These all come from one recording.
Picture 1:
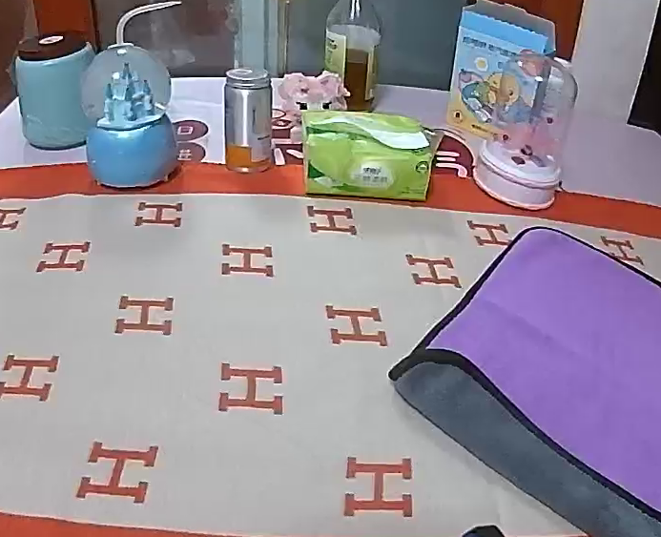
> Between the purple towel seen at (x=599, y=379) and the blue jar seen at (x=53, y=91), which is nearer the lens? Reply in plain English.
The purple towel sits closer.
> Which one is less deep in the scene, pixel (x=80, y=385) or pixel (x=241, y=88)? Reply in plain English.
I'd say pixel (x=80, y=385).
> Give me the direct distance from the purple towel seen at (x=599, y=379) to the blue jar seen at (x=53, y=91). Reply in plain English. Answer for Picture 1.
Around 66.1 centimeters, point to point.
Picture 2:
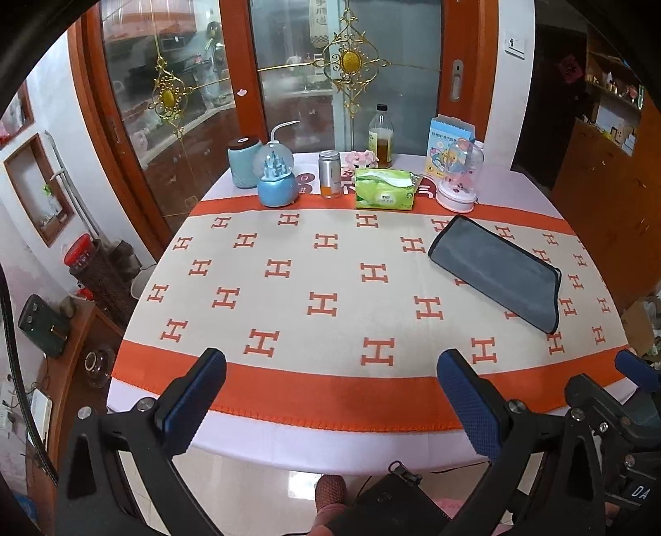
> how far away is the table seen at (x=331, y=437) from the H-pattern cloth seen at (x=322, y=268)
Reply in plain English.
My estimate is 28.8 centimeters.
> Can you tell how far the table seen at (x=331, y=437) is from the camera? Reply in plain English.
About 28.1 centimeters.
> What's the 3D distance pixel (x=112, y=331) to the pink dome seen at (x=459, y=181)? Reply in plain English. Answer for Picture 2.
I'd say 170.1 centimeters.
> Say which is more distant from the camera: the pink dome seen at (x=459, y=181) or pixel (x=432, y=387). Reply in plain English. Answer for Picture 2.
The pink dome seen at (x=459, y=181), by depth.
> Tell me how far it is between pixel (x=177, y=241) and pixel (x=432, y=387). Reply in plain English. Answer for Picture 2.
I'd say 62.4 centimeters.
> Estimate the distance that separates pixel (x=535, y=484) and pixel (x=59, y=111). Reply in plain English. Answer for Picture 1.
Estimated: 64.8 centimeters.
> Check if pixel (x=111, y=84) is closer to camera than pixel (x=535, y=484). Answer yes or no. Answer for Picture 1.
No.
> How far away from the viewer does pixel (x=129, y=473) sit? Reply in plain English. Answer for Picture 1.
The camera is 35.4 centimeters from pixel (x=129, y=473).
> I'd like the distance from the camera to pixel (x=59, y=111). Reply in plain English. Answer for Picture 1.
It's about 65.4 centimeters away.
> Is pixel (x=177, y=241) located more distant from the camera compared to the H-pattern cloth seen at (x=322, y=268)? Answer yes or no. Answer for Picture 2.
Yes.
